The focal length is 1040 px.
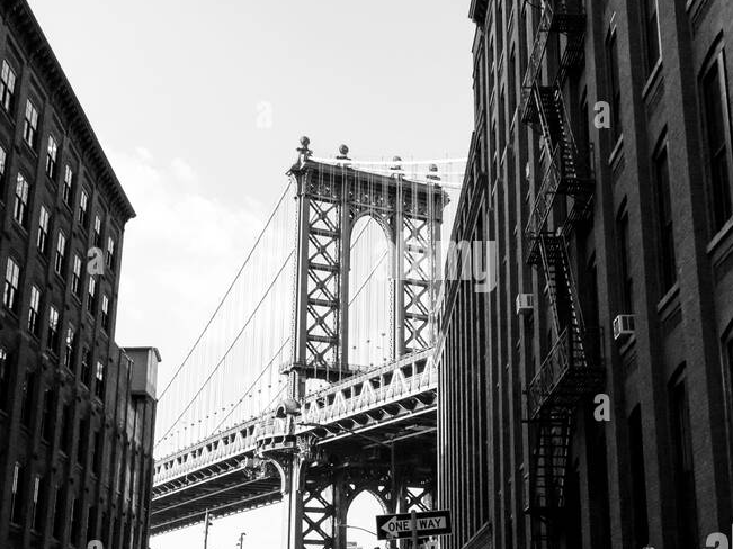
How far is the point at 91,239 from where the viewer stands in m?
53.5

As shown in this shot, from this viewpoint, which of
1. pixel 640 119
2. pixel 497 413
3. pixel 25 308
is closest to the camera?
pixel 640 119

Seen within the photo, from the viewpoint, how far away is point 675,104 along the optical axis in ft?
53.0

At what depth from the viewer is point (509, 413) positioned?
33.1 meters

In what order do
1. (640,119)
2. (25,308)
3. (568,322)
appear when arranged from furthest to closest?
(25,308), (568,322), (640,119)

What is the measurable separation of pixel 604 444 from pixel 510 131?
51.8 ft

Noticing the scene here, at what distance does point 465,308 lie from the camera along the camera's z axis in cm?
4859

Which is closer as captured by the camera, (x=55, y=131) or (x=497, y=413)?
(x=497, y=413)

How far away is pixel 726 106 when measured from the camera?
14837 mm

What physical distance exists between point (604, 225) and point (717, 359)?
20.6 feet

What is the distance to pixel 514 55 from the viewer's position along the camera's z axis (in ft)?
111

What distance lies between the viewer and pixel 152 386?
6965 centimetres

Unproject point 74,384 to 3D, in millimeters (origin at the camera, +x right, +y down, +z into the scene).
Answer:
(-13773, 5242, 50411)

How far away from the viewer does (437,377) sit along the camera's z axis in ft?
220

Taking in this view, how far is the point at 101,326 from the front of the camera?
184 ft

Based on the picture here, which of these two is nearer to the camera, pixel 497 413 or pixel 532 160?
pixel 532 160

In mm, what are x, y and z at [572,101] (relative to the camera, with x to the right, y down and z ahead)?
(4875, -4071, 24553)

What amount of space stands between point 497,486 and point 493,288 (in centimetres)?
696

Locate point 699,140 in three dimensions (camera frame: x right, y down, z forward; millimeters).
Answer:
(5027, -2027, 15537)

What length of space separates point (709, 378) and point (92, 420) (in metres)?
44.5

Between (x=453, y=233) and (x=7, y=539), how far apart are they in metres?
24.6

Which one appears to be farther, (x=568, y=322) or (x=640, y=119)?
(x=568, y=322)

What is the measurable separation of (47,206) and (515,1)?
23219mm
